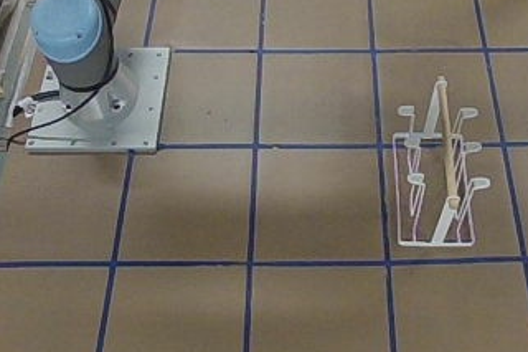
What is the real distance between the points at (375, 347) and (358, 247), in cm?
17.8
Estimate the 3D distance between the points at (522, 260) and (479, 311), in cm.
12.5
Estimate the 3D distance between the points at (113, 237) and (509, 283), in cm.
69.8
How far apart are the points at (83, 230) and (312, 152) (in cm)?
44.3
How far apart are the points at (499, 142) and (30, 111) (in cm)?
92.7
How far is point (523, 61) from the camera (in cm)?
127.7
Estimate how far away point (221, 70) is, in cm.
127.0
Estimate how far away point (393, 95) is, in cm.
123.4
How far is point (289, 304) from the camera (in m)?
1.02
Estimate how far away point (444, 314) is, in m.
1.01
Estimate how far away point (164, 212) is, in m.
1.11
